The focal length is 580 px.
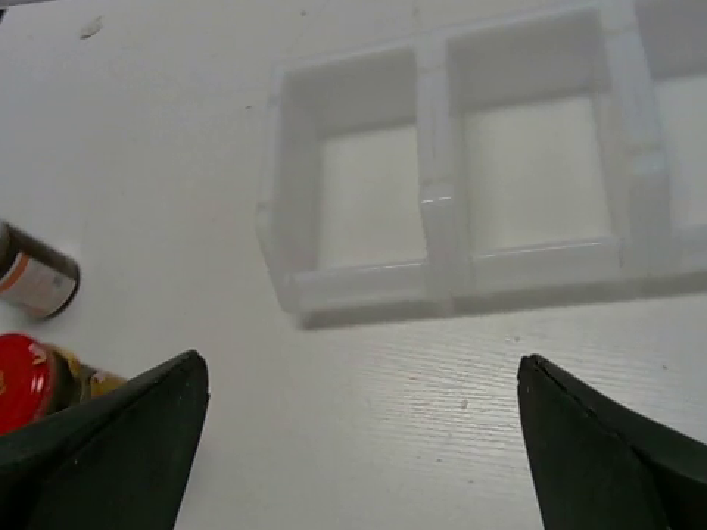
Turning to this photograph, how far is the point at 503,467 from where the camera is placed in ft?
1.133

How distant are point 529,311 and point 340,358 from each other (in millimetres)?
136

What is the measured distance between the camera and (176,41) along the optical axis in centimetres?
61.9

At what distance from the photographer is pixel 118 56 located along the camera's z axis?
0.640 metres

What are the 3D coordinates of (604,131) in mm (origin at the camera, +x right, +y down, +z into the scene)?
(170, -90, 385)

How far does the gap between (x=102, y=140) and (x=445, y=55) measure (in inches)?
14.46

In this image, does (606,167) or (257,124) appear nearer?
(606,167)

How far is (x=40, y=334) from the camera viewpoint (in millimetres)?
511

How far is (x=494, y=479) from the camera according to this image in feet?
1.129

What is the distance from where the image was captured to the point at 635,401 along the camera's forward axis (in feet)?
1.107

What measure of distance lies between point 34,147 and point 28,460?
63.0 cm

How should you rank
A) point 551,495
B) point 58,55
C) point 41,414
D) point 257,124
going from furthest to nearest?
point 58,55 > point 257,124 > point 41,414 > point 551,495

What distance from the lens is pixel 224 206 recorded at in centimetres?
50.5

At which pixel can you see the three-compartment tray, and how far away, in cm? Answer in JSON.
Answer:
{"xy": [438, 206], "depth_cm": 35.6}

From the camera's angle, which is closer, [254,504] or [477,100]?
[254,504]

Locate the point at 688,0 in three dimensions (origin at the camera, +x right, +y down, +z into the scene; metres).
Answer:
(0.213, -0.168, 0.362)

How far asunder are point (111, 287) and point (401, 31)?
1.116 feet

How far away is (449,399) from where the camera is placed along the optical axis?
374 mm
